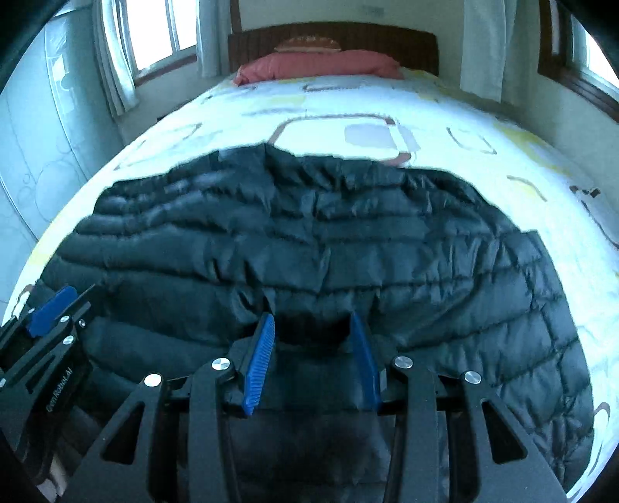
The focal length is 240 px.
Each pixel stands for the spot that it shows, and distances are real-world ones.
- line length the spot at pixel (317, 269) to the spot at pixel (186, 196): 124 mm
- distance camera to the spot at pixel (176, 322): 131 mm
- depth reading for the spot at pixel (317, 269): 147 mm
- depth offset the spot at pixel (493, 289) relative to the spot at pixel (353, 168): -76 mm
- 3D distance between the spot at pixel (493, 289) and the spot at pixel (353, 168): 155 mm
